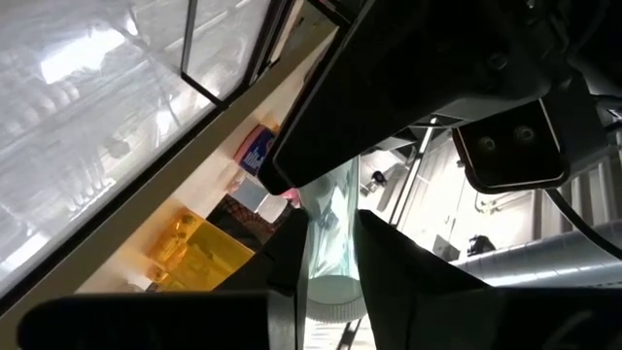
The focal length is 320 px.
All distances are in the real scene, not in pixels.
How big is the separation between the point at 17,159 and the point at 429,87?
0.32 meters

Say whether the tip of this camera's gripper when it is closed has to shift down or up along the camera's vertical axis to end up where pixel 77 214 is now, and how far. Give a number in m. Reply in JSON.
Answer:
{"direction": "down", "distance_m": 0.036}

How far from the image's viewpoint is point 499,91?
9.0 centimetres

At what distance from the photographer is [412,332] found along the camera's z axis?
0.207ft

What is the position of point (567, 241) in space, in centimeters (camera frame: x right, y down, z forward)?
(112.2, 29.7, 135.2)

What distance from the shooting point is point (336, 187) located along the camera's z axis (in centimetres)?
9.5

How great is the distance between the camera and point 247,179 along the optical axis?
336 mm

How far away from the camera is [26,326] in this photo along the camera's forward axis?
0.03m

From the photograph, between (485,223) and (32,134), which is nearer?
(32,134)

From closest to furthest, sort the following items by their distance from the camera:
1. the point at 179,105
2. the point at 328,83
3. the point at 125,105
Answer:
the point at 328,83 → the point at 125,105 → the point at 179,105

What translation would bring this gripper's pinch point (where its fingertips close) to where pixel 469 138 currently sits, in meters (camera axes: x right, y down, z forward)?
(0.071, -0.036, 0.050)

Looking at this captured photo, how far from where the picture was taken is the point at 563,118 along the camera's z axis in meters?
0.13

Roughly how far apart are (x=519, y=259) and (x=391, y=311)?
181.3cm

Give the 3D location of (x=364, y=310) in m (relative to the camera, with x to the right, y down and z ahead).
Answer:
(0.018, 0.045, 0.103)

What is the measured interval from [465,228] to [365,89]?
3.64m

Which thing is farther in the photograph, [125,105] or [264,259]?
[125,105]

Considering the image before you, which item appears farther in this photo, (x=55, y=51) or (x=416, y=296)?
(x=55, y=51)

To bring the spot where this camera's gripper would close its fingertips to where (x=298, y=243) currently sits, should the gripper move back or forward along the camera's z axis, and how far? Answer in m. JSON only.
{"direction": "back", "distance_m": 0.031}

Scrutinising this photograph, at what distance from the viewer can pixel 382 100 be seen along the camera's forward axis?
3.37 inches

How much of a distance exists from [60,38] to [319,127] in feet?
0.80

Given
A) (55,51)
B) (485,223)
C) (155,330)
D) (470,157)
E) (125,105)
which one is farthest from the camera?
(485,223)

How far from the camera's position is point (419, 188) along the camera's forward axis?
4081 millimetres

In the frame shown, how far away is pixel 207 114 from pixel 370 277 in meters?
0.59

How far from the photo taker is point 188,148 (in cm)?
16.0

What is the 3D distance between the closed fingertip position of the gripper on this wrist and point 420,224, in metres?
3.83

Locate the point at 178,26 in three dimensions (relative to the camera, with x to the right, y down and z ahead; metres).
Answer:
(-0.143, -0.160, 0.341)

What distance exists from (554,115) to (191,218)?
19.7 cm
